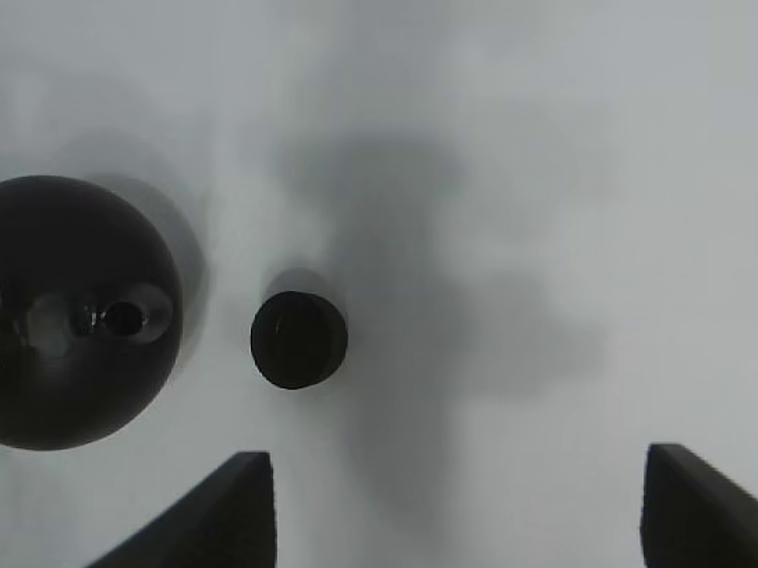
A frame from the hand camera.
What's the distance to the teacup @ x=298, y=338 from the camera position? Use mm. Approximately 322mm.
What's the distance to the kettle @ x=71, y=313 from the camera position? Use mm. Approximately 293mm.
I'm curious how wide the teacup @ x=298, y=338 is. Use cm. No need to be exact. Approximately 5cm.
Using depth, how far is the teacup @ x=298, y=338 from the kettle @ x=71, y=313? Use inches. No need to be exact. Approximately 4in.
